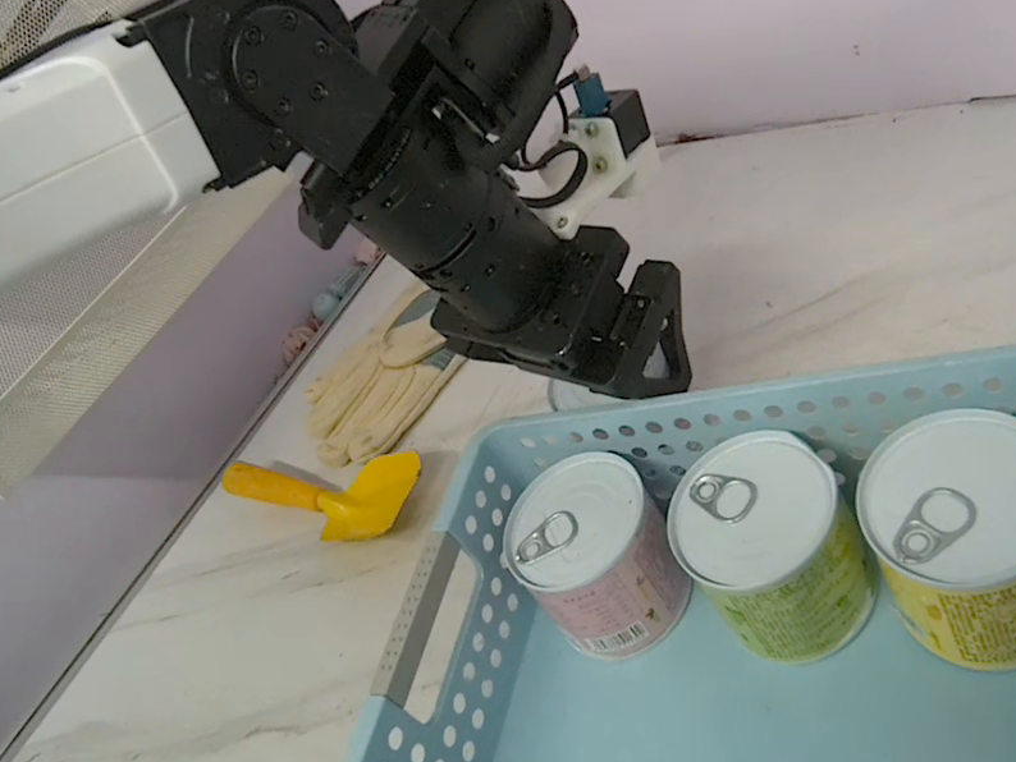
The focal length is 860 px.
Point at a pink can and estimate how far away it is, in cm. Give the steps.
Position in the image: (593, 563)
Edge pixels: (536, 478), (668, 631)
Size in the image = sqrt((668 - 536)**2 + (631 - 478)**2) = 202 px
Physical size ~ 9.5 cm
Distance from the camera = focal length * physical size / size in the image = 860 * 9.5 / 202 = 40.4 cm
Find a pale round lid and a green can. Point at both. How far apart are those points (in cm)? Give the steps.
Pale round lid: pixel (968, 483), depth ~ 32.9 cm
Green can: pixel (763, 536), depth ~ 35.9 cm
Gap across the image ~ 7.5 cm
Depth gap = 35.9 - 32.9 = 3.0 cm
Total distance = sqrt(gap across the image**2 + depth gap**2) = sqrt(7.5**2 + 3.0**2) = 8.1 cm
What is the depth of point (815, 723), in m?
0.361
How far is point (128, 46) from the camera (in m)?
0.284
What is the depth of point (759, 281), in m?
0.562
